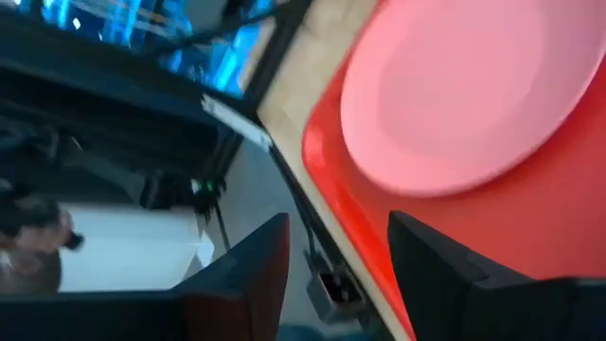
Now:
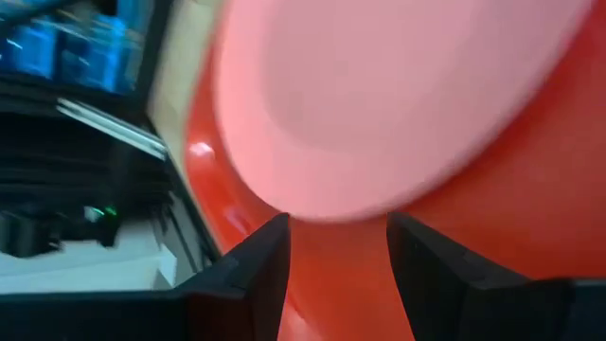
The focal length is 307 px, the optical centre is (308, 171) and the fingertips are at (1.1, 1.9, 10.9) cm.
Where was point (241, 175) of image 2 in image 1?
[355, 158]
